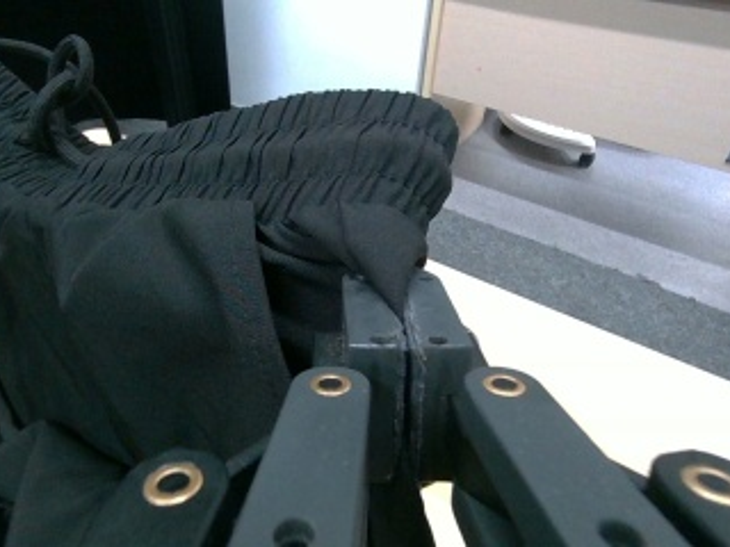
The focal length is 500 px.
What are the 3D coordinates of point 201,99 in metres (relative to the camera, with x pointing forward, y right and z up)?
(1.592, -0.534, 0.571)

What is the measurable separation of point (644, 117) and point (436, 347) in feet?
4.521

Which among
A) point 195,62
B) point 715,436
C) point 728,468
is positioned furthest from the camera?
point 195,62

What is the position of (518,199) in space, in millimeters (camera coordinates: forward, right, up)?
(1628, 497, 240)

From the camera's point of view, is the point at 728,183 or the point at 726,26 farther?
the point at 728,183

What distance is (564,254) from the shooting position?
1419 mm

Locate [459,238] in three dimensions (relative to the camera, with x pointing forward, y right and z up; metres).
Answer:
(1.462, 0.274, 0.103)

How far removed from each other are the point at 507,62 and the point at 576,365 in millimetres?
1145

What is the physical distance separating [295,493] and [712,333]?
1437mm

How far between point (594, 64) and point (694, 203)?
72.1 centimetres

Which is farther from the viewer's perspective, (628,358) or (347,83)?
(347,83)

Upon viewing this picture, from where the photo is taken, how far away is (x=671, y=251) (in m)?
1.450

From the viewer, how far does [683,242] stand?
1482mm

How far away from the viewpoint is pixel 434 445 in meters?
0.084

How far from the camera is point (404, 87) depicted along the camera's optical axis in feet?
4.936

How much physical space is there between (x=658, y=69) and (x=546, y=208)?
52.1 centimetres

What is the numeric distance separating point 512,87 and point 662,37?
1.155 ft

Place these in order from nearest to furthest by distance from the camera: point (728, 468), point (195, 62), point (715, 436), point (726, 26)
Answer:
point (728, 468)
point (715, 436)
point (726, 26)
point (195, 62)

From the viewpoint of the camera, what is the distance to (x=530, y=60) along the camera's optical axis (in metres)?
1.285

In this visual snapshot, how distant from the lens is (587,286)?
1324 millimetres

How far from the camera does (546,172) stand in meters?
1.765

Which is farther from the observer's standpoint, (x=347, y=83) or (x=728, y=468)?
(x=347, y=83)

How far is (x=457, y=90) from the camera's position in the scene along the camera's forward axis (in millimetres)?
1440
